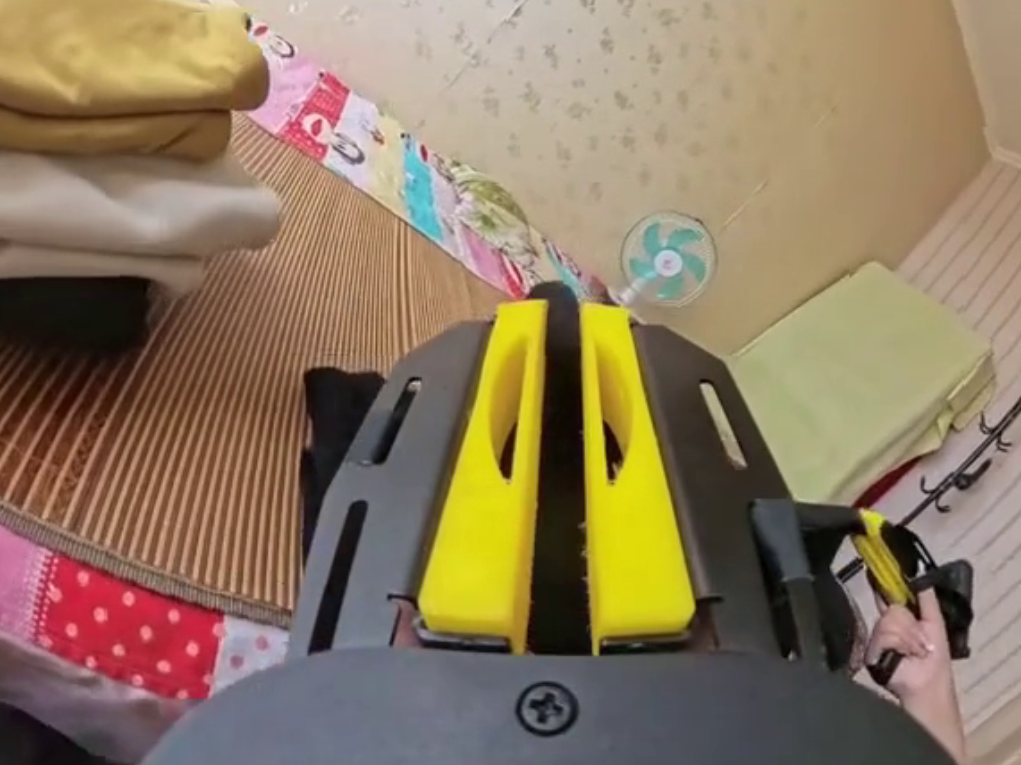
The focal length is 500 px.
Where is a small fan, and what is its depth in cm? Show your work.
Pixel: (667, 260)
Edges: (623, 258), (716, 258)
Size in pixels = 716 - 623 = 93 px
Physical size ~ 36.6 cm
Distance = focal length * physical size / size in pixels = 500 * 36.6 / 93 = 196.8 cm
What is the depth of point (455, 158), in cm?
175.8
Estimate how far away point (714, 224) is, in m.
2.26
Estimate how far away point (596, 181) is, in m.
1.98
